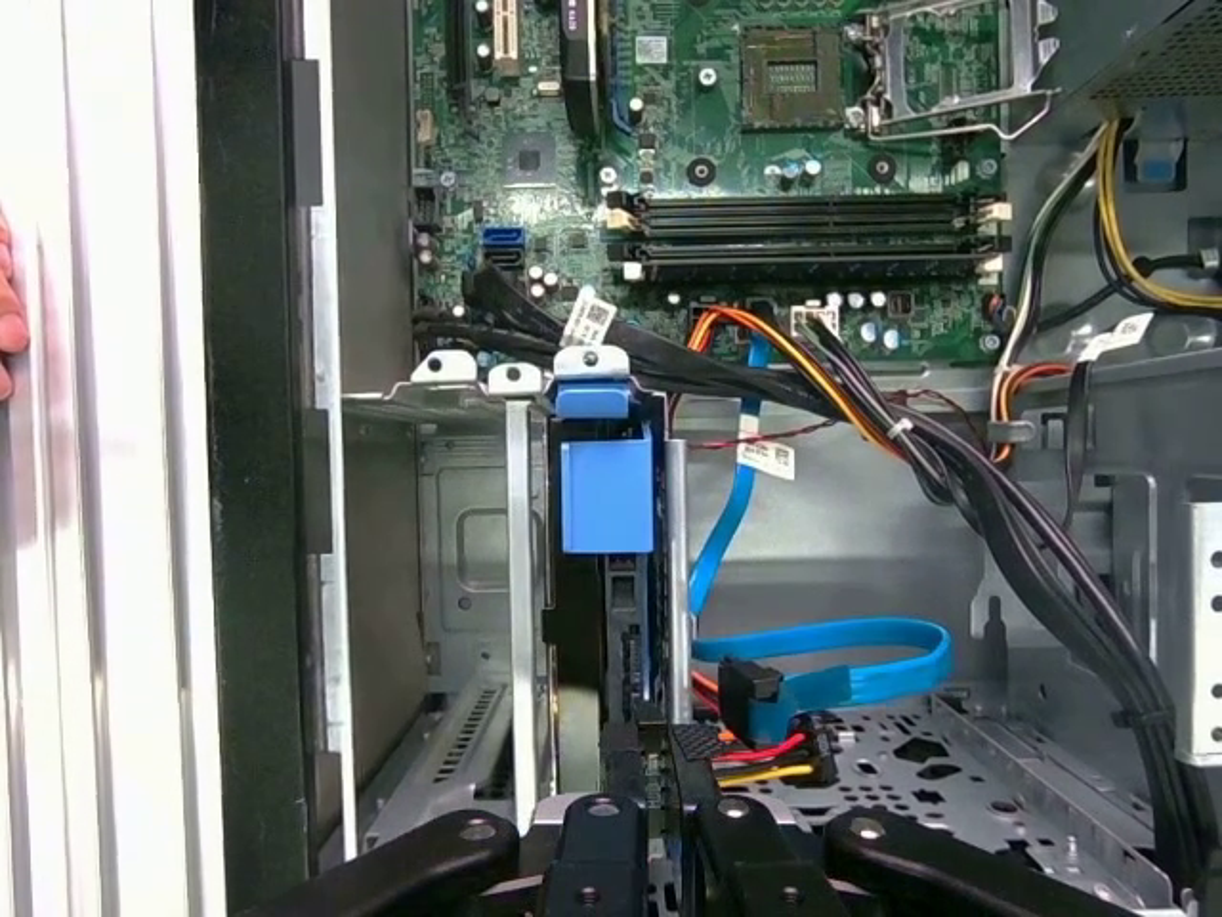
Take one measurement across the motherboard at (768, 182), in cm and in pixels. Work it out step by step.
True span: about 24.4 cm
Edge pixels: (415, 182), (1003, 182)
Span in the image = 1003 - 415 = 588 px
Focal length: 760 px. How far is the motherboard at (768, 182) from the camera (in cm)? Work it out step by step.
Distance from the camera = focal length * true span / span in the image = 760 * 24.4 / 588 = 31.5 cm
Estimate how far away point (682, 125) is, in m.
0.315
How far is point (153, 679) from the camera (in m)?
0.341
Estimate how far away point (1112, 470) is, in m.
0.249
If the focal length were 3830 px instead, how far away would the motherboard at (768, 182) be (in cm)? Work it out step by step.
Distance from the camera = focal length * true span / span in the image = 3830 * 24.4 / 588 = 158.9 cm
